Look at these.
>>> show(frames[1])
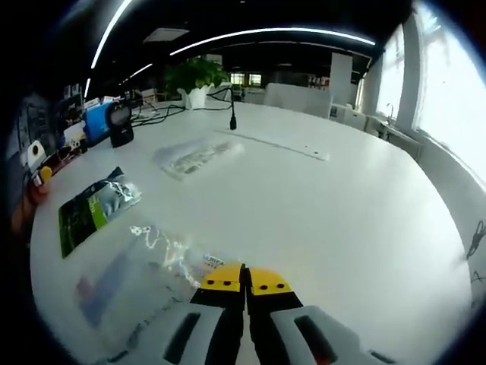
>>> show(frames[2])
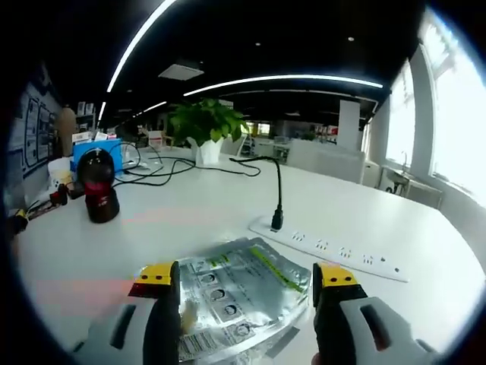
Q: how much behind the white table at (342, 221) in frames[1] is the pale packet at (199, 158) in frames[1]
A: Approximately 10.2 cm
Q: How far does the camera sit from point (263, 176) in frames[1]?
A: Approximately 23.6 cm
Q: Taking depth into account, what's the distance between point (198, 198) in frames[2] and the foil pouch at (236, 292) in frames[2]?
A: Approximately 26.7 cm
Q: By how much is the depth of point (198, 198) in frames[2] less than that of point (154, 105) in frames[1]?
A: 68.0 cm
